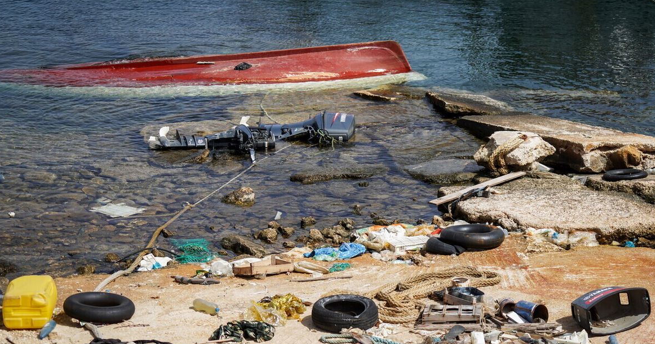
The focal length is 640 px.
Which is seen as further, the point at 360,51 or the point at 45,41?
the point at 45,41

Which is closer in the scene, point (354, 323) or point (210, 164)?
point (354, 323)

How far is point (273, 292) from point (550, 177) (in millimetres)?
5324

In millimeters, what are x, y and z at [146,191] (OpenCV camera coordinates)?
(-2847, 313, 10066)

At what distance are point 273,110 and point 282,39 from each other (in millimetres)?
9922

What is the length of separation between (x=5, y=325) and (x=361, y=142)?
27.8 feet

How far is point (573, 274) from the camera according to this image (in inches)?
267

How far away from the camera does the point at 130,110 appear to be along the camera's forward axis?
51.8ft

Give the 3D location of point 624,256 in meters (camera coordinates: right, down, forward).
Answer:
(3.37, 0.96, 7.24)

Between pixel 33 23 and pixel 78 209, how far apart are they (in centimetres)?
2150

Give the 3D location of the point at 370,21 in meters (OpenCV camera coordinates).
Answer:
(1.86, -6.49, 27.58)

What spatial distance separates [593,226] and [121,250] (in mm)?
5844

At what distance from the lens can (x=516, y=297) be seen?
620 cm

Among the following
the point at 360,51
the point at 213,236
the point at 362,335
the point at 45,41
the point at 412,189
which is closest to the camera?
the point at 362,335

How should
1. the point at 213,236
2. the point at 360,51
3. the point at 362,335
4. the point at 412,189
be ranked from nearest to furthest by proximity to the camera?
the point at 362,335
the point at 213,236
the point at 412,189
the point at 360,51

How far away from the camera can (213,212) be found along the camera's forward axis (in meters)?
9.28

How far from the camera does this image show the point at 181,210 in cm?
930

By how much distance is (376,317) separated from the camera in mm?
5667

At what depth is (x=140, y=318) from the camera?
5740 mm

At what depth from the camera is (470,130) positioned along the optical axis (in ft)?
44.8

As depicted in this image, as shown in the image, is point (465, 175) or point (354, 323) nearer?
point (354, 323)

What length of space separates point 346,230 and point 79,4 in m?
27.4

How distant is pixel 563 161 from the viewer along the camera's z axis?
10.7 metres
